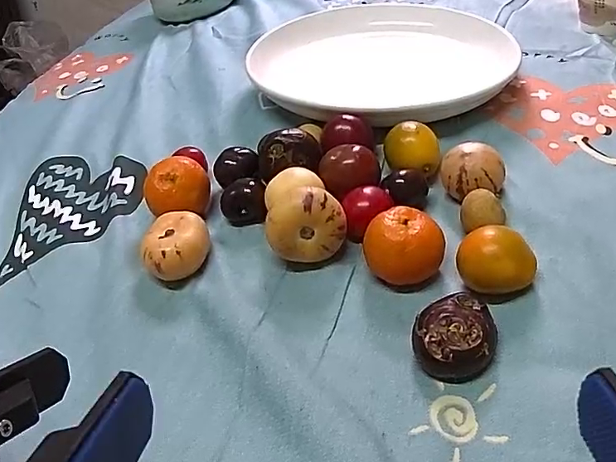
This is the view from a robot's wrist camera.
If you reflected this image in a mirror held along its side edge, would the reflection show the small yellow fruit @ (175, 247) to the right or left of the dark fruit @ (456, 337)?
right
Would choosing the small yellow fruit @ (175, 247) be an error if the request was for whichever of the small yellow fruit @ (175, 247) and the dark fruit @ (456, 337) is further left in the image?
no
